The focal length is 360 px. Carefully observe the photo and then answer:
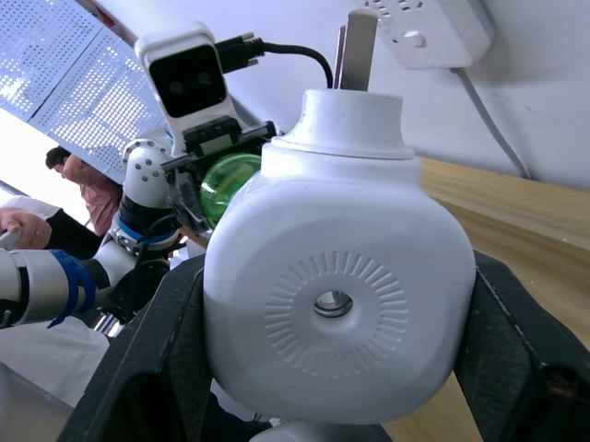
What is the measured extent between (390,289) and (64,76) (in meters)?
1.515

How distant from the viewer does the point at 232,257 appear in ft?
0.232

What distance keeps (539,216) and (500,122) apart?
0.418 ft

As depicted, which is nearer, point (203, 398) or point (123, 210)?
point (203, 398)

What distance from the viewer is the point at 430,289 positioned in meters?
0.073

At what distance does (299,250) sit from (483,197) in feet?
1.324

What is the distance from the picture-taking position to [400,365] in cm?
7.8

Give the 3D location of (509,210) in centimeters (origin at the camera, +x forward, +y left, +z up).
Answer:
(38.2, -22.8, 1.2)

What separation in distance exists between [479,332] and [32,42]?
61.13 inches

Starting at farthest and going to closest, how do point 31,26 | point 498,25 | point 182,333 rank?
point 31,26
point 498,25
point 182,333

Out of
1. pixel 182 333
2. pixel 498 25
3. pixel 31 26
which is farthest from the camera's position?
pixel 31 26

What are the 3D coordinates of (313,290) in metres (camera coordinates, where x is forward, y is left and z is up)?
(0.074, -0.004, -0.014)

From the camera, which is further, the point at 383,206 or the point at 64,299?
the point at 64,299

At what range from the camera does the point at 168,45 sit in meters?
0.204

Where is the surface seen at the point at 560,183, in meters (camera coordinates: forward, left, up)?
(0.367, -0.274, 0.039)

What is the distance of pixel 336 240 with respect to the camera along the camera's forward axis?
70mm

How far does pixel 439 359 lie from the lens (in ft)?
0.254

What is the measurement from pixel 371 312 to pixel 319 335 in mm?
12

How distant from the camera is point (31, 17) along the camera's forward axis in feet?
3.783

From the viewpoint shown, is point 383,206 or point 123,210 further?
point 123,210

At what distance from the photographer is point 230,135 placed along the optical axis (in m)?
0.233

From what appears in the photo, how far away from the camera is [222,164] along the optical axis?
0.739 ft

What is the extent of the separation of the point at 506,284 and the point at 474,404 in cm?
2.7
